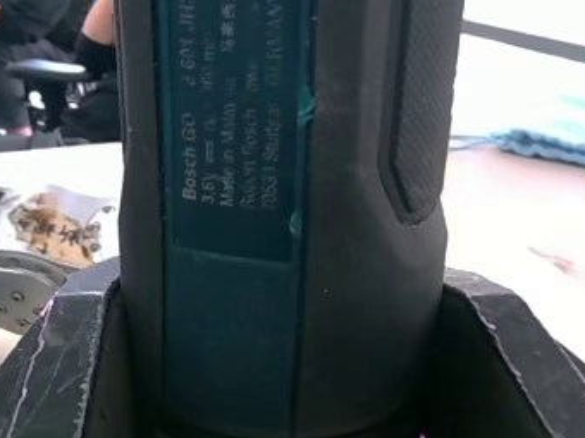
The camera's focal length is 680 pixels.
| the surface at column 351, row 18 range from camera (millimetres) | 59 |
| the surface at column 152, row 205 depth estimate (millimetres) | 68 |
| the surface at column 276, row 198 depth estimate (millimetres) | 64 |
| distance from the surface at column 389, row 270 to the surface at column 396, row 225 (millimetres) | 5 |
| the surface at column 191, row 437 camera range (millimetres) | 77 |
